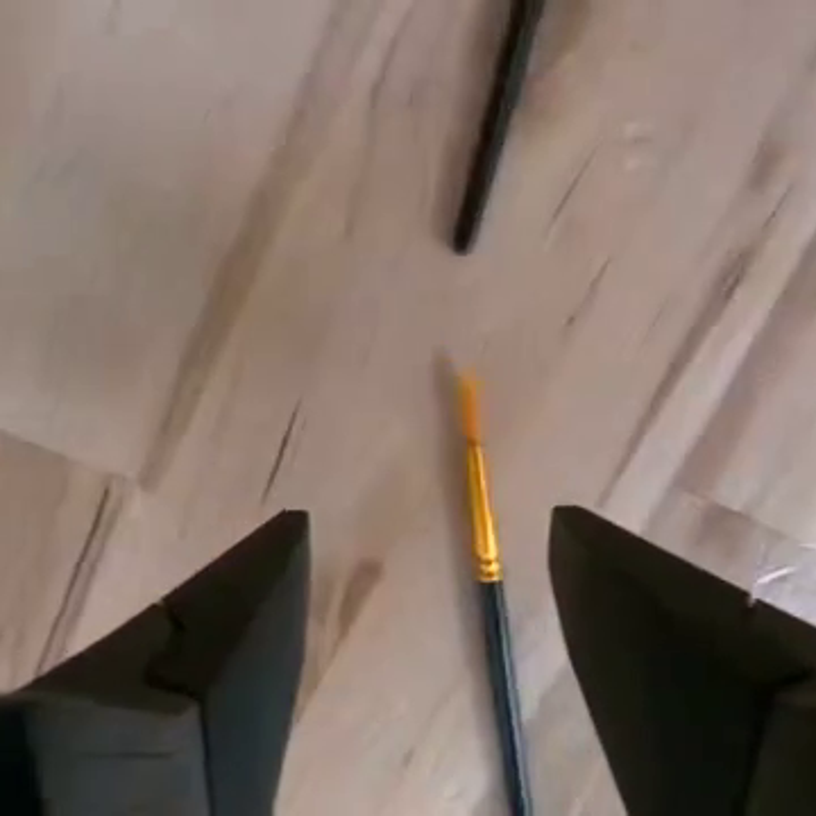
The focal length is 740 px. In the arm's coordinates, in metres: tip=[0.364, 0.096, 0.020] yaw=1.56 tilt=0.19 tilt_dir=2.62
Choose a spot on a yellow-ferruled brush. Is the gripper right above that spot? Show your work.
Yellow-ferruled brush: at (481, 517)
Where the gripper would land: (415, 479)
Error right in the picture ≈ 0.012 m
Error up in the picture ≈ -0.009 m
Picture right, in the arm's axes = (cos(yaw), sin(yaw)) = (cos(1.56), sin(1.56)) = (0.011, 1.000)
Picture up, in the arm's axes = (-sin(yaw), cos(yaw)) = (-1.000, 0.011)
Move = error right · picture right + error up · picture up = 0.012 · (0.011, 1.000) + (-0.009) · (-1.000, 0.011) = (0.009, 0.012) m
Target = tip + move = (0.364, 0.096) + (0.009, 0.012) = (0.373, 0.108) m
Length of the move = √(0.009² + 0.012²) = 0.015 m
Lined up (within 0.02 m)? 0.015 < 0.02, so yes
